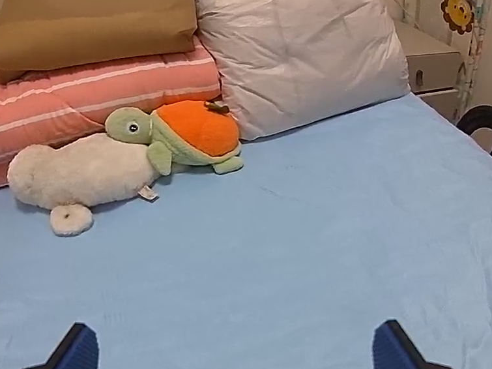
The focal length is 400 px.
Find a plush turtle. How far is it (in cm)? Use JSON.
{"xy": [193, 133], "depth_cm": 70.6}
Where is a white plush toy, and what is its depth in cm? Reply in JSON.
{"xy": [74, 177], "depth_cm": 64.8}
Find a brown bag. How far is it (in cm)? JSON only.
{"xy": [92, 0], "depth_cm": 66.6}
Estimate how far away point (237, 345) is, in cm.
49.6
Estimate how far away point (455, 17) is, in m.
1.213
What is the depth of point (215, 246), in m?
0.618
